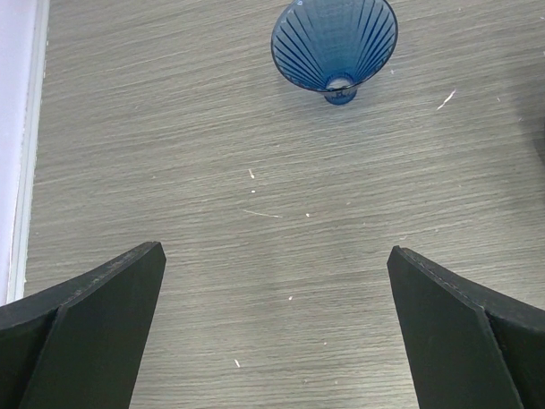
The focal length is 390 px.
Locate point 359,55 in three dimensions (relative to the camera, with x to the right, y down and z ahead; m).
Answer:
(0.074, -0.126, 0.328)

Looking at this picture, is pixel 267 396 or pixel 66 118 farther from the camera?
pixel 66 118

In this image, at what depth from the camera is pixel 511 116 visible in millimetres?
322

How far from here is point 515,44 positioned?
0.338 meters

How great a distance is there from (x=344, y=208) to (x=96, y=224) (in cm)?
24.5

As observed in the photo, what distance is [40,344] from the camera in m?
0.074

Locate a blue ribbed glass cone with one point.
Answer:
(333, 39)

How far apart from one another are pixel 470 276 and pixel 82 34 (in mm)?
488

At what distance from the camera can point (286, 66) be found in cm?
30.6

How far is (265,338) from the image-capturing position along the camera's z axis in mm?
321

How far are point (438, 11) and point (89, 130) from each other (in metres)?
0.375

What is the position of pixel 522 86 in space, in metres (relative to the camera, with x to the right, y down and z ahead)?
(0.215, -0.102, 0.326)

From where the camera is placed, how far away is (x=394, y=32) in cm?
28.0

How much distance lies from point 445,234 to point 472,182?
0.050 meters

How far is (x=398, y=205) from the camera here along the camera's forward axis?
1.065ft

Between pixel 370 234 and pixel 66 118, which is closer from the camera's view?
pixel 370 234

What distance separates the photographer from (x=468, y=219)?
308 mm

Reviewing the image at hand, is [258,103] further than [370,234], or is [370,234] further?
[258,103]
